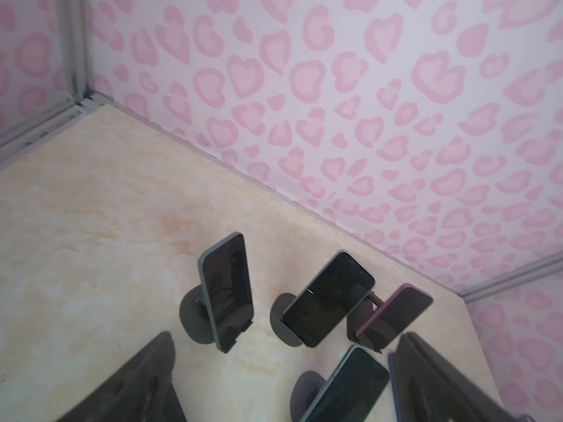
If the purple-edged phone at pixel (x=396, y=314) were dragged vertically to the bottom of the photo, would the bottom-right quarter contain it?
yes
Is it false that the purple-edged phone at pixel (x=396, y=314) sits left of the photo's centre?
yes
